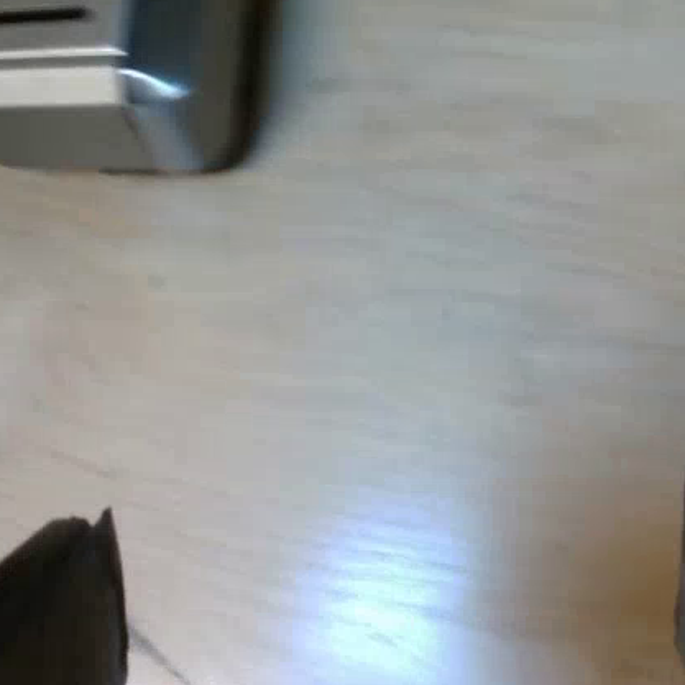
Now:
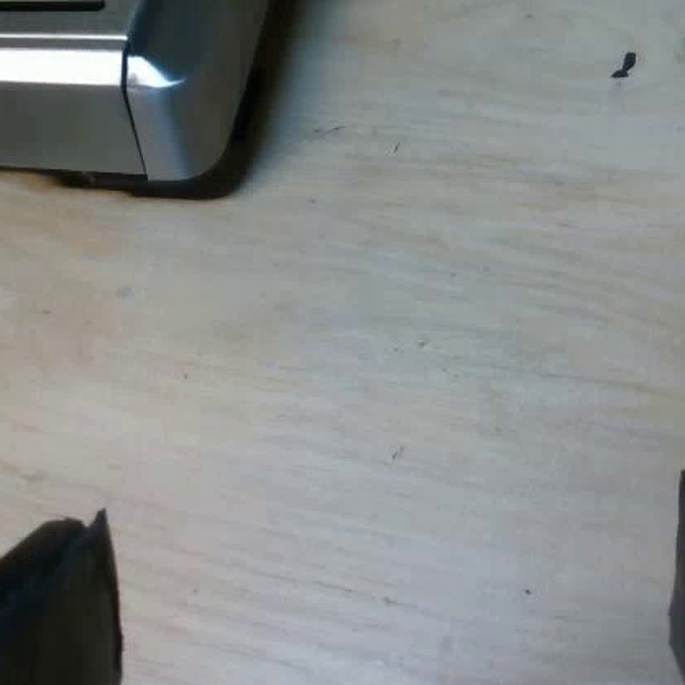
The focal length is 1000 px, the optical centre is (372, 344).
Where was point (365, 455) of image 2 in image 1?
[405, 435]
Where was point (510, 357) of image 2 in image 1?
[533, 324]
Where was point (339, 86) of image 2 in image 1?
[335, 25]
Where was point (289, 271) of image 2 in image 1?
[311, 247]
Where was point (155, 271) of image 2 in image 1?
[182, 256]
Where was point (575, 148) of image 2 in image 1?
[585, 82]
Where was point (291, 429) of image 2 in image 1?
[334, 413]
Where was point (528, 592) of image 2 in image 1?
[564, 555]
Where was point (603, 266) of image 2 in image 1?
[620, 219]
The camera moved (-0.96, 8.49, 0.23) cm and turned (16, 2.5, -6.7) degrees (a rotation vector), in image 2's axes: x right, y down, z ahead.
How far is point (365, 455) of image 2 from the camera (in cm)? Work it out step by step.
Match in image 1: (405, 435)
Lens distortion: small
Corrected for the turn = (405, 435) rotated by (-16, -2.5, 6.7) degrees = (333, 732)
Shift in y = 732 - 455 = 277 px
Pixels from centre = 732 - 344 = 388 px
Depth = (focal length * move down - pixels from centre * move ahead) / shift = (1000 * 8.49 - 388 * 0.23) / 277 = (8490 - 89.24) / 277 = 8400.76 / 277 = 30.3 cm
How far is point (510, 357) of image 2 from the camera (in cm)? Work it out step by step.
Match in image 1: (533, 324)
Lens distortion: small
Corrected for the turn = (533, 324) rotated by (-16, -2.5, 6.7) degrees = (478, 625)
Shift in y = 625 - 357 = 268 px
Pixels from centre = 625 - 344 = 281 px
Depth = (focal length * move down - pixels from centre * move ahead) / shift = (1000 * 8.49 - 281 * 0.23) / 268 = (8490 - 64.63) / 268 = 8425.37 / 268 = 31.4 cm
